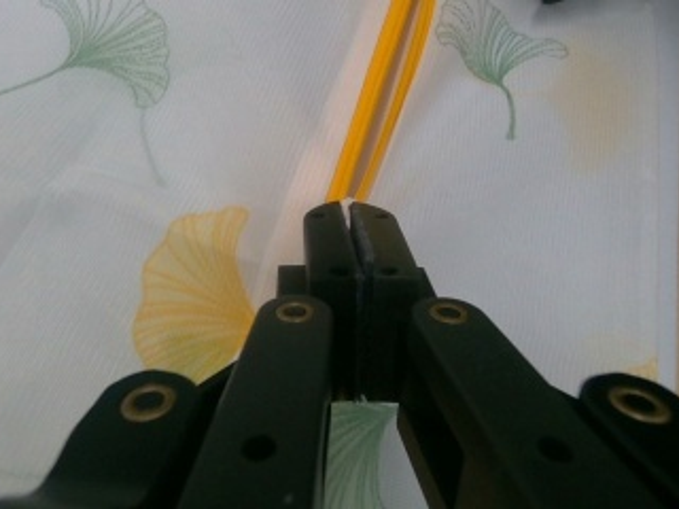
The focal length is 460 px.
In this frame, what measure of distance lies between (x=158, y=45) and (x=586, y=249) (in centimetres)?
14.9

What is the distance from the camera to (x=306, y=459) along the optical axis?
50 mm

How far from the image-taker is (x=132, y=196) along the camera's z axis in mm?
126

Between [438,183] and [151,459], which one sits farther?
[438,183]

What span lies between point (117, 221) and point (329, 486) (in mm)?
88

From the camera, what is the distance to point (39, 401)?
104 millimetres

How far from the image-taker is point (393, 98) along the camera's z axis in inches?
5.96

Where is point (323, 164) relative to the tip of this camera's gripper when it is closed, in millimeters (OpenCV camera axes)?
(-9, -30, 29)

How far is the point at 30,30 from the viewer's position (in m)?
0.137

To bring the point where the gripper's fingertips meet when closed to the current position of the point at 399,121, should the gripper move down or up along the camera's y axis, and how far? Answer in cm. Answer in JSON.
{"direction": "up", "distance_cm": 4.5}

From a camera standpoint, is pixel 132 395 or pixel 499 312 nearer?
pixel 132 395

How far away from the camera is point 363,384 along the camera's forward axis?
0.280 ft

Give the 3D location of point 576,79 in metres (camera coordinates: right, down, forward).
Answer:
(0.083, -0.062, 0.166)

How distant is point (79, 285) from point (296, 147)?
2.85 inches

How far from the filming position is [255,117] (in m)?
0.142

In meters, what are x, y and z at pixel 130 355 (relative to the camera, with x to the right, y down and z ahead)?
(-0.052, 0.025, 0.111)

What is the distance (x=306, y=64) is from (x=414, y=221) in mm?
64

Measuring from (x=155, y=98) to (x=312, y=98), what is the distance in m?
0.049

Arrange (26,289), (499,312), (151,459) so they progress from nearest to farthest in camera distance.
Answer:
1. (151,459)
2. (26,289)
3. (499,312)

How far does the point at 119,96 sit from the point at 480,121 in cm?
11.4

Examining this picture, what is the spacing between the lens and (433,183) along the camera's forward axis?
144 mm

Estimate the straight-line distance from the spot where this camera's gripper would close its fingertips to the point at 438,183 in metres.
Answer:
0.048

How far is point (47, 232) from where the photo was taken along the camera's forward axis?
4.65 inches

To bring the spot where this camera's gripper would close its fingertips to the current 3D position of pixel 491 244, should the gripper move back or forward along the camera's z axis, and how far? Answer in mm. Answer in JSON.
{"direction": "forward", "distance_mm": 28}

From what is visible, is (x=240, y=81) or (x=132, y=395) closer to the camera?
(x=132, y=395)

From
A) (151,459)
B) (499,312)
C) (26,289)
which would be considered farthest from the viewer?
(499,312)

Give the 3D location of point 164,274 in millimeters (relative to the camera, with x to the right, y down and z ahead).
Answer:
(-47, 5, 120)
